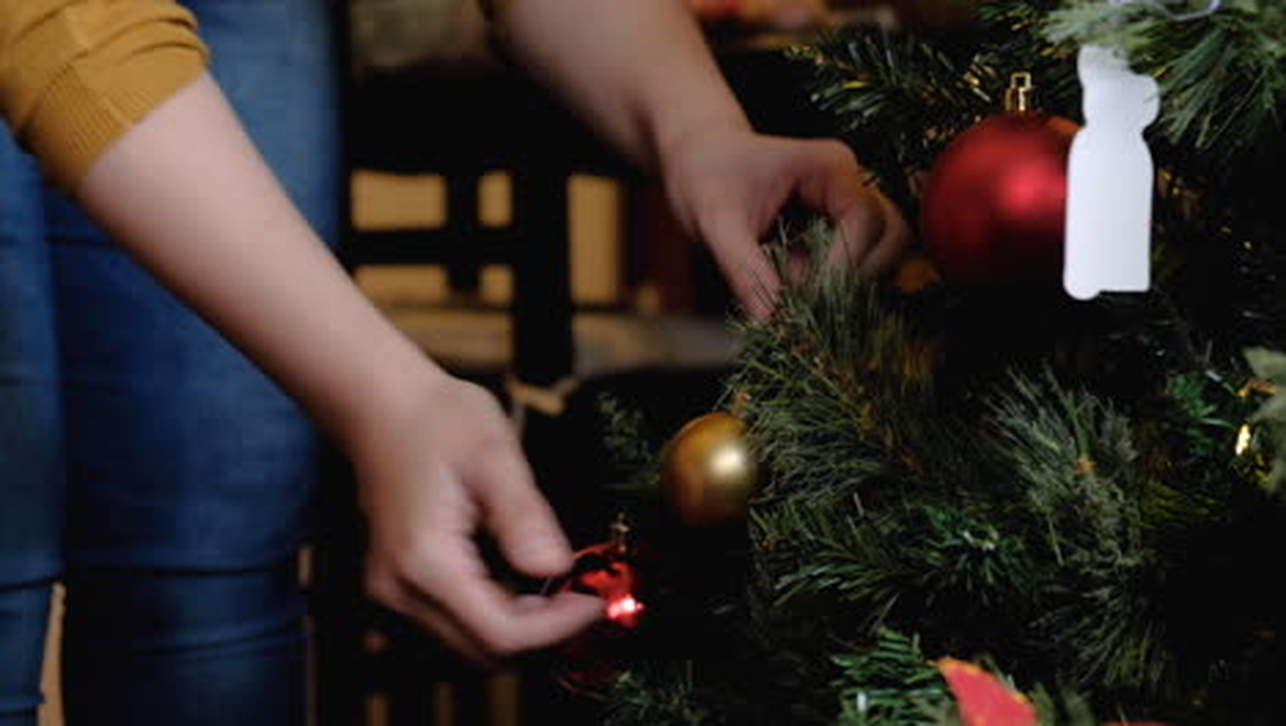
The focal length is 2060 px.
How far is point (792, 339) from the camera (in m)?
0.988
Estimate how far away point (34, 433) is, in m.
1.261
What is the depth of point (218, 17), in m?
1.325
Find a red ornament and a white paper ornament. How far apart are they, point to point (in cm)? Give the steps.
Red ornament: at (1001, 199), depth ~ 91.5 cm
White paper ornament: at (1111, 180), depth ~ 86.0 cm
Gap across the image ~ 3.7 cm
Depth gap = 91.5 - 86.0 = 5.5 cm
Straight-line distance = sqrt(gap across the image**2 + depth gap**2) = sqrt(3.7**2 + 5.5**2) = 6.6 cm
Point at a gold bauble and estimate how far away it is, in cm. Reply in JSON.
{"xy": [710, 471], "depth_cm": 101.9}
